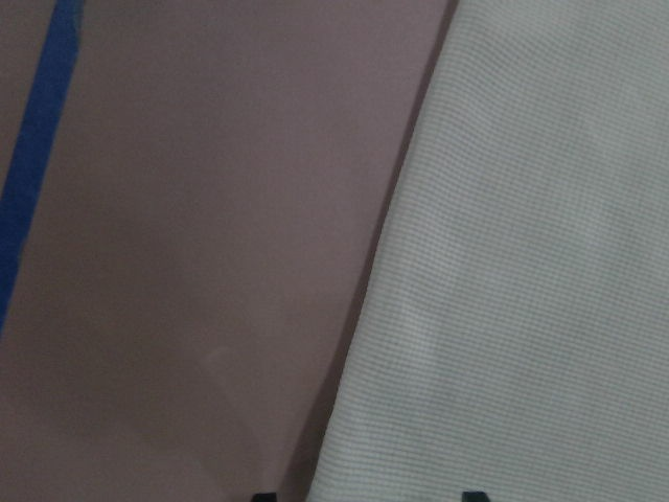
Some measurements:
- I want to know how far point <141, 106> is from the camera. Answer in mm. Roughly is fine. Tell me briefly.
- The range from the camera to point <141, 106> is 151 mm.
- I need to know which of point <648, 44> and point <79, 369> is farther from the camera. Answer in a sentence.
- Given point <648, 44> and point <79, 369>, the farther one from the lens is point <648, 44>.
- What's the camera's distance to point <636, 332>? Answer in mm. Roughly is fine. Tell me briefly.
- The camera depth at point <636, 332> is 177 mm.
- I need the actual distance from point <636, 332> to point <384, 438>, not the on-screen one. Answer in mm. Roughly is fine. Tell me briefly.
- Point <636, 332> and point <384, 438> sit about 101 mm from each other.
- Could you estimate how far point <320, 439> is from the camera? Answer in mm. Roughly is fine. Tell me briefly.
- The camera is separated from point <320, 439> by 161 mm.
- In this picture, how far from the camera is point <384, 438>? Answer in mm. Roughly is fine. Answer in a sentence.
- In this image, the depth of point <384, 438> is roughly 161 mm.
